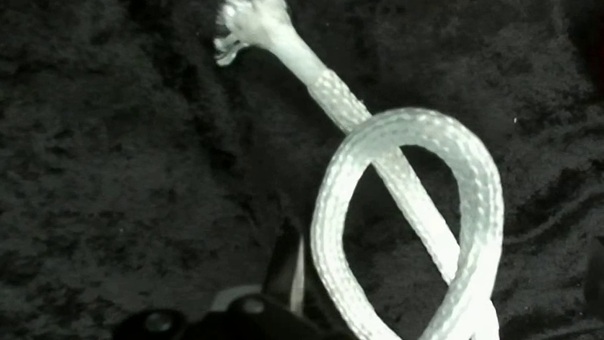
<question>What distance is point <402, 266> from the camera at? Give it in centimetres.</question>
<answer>23.9 centimetres.</answer>
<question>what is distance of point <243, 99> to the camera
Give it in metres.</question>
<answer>0.209 metres.</answer>
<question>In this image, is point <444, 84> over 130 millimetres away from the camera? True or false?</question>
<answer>True.</answer>
